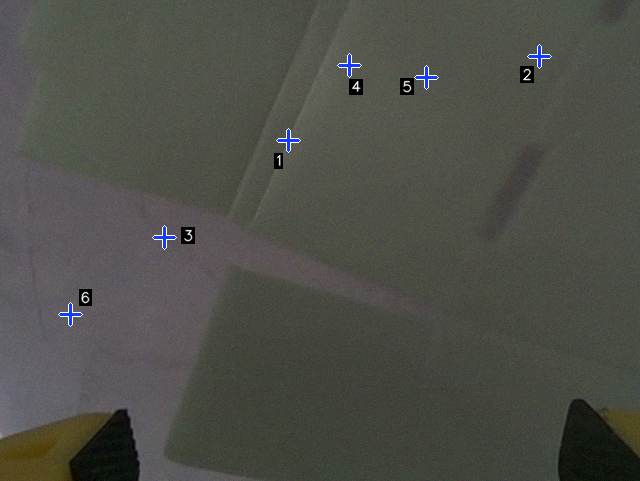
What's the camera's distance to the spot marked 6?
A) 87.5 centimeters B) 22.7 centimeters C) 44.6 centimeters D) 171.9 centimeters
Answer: B
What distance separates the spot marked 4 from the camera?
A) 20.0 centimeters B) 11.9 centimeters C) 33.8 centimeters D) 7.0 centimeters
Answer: B
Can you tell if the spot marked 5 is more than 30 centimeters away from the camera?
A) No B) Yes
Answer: A
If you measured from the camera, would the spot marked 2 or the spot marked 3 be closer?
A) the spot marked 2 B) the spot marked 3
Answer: A
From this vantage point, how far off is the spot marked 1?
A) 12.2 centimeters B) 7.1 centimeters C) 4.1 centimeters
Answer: A
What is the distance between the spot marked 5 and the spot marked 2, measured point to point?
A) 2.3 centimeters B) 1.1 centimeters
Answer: A
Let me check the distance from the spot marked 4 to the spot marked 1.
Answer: 1.7 centimeters
